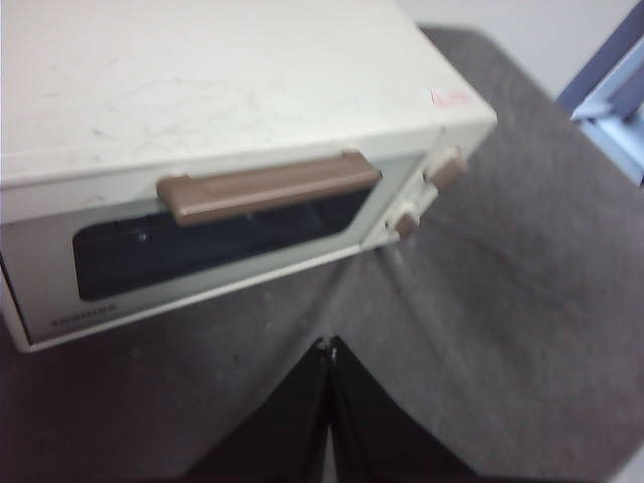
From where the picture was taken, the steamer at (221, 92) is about 10.7 inches away.
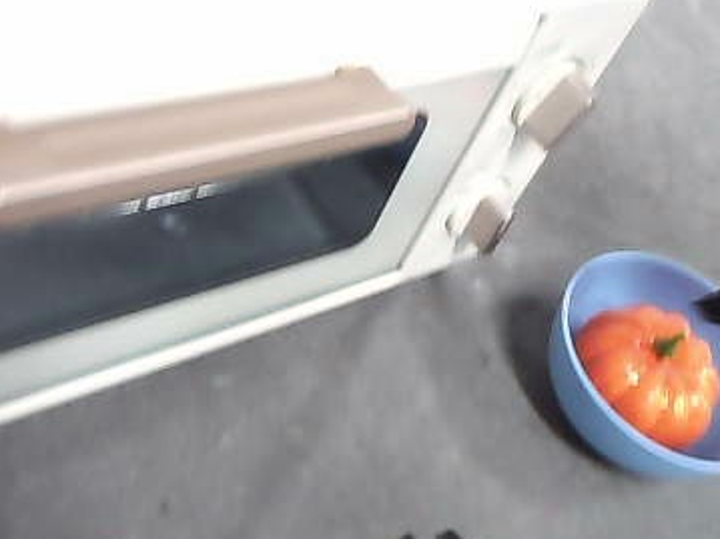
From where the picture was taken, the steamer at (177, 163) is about 10.2 inches away.
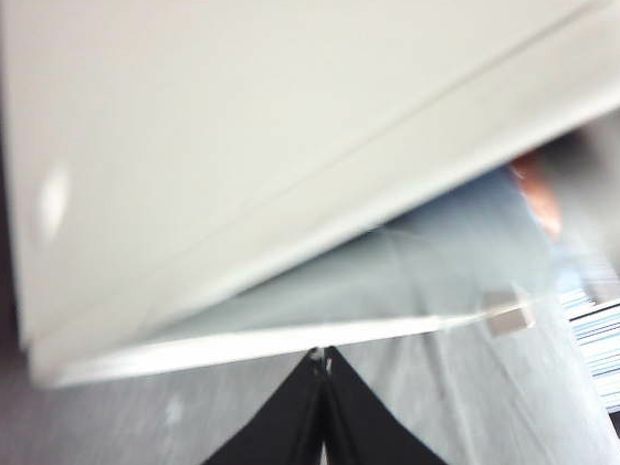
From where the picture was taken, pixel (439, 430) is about 15.4 inches away.
